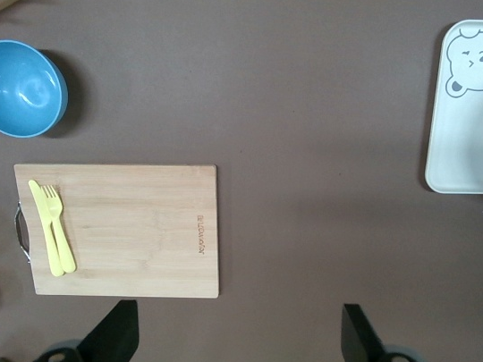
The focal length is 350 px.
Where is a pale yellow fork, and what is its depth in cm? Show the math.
Pixel: (54, 200)
Edge pixels: (49, 185), (71, 272)
Span in the image = √((71 - 49)² + (272 - 185)²) = 90 px
Physical span ≈ 15.5 cm
Distance from the camera = focal length · physical span / span in the image = 350 · 15.5 / 90 = 60.3 cm
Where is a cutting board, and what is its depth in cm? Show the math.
Pixel: (140, 223)
Edge pixels: (28, 231), (216, 231)
Span in the image = 216 - 28 = 188 px
Physical span ≈ 32.5 cm
Distance from the camera = focal length · physical span / span in the image = 350 · 32.5 / 188 = 60.5 cm
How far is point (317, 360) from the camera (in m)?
0.664
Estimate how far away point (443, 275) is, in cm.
62.0
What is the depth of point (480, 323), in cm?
64.2
